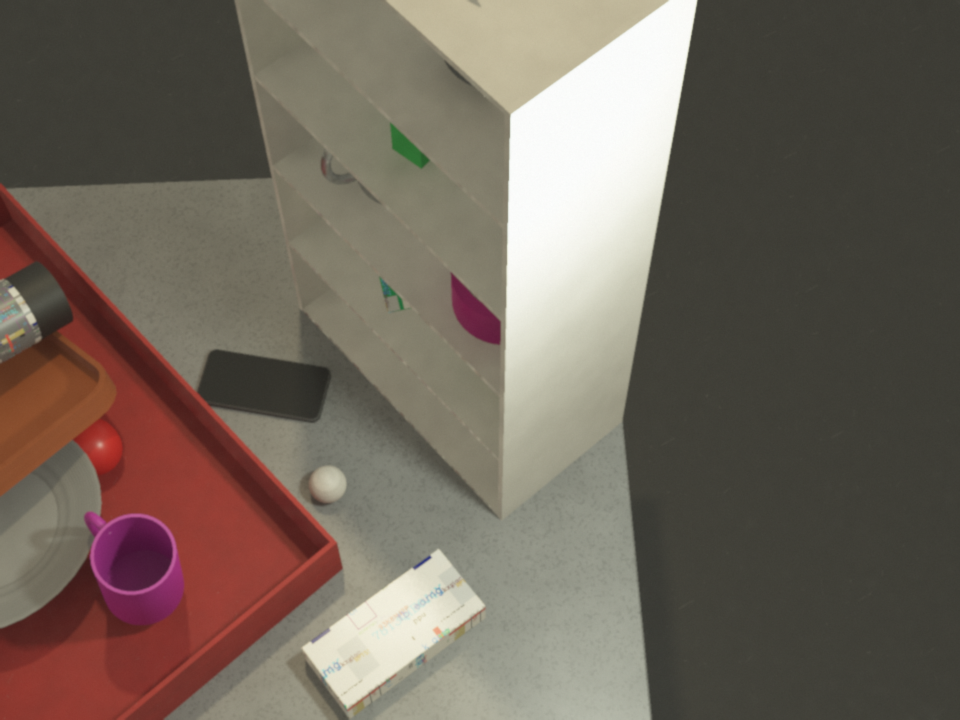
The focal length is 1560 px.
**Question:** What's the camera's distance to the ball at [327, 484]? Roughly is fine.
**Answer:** I'd say 1.6 m.

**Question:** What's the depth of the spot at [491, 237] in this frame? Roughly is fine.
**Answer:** Maybe 1.3 m.

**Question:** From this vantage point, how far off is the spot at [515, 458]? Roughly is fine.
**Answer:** Approximately 1.5 m.

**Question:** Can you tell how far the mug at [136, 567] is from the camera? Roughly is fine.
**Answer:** Estimated at 1.6 m.

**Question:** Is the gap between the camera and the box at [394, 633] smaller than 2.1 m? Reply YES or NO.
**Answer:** YES.

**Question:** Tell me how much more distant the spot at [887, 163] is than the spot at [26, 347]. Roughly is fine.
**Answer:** That's about 1.2 m.

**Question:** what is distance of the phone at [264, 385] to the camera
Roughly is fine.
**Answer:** Looks like 1.7 m.

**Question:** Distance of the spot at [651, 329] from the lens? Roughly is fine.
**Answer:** 2.7 m, roughly.

